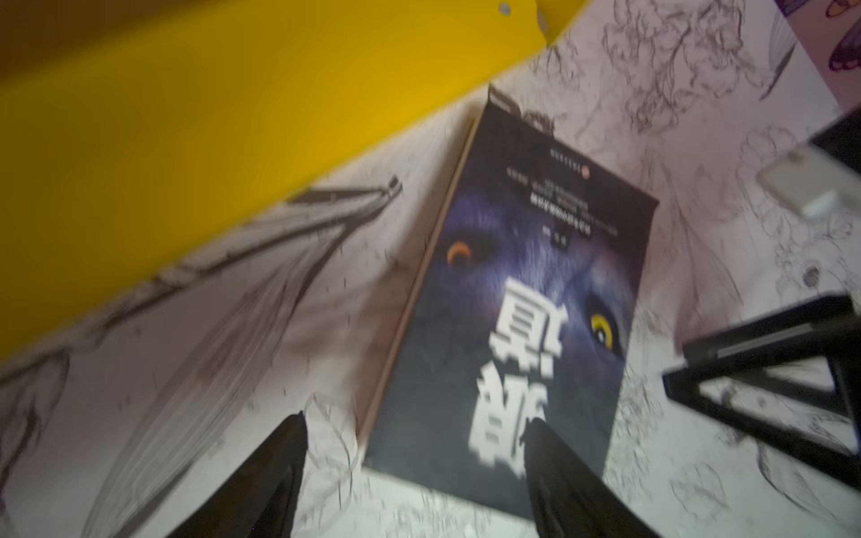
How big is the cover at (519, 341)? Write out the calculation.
Real size ≈ 21.2 cm
Edges: (470, 500), (579, 154)
Apparent size = √((579 − 470)² + (500 − 154)²) = 363 px
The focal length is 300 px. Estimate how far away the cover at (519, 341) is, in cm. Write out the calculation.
Distance = focal length × real size ÷ apparent size = 300 × 21.2 ÷ 363 = 17.5 cm
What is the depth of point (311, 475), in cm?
16.0
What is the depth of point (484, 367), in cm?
16.3
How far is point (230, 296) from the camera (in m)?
0.166
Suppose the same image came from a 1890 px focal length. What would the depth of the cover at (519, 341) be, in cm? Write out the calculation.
Distance = focal length × real size ÷ apparent size = 1890 × 21.2 ÷ 363 = 110.4 cm
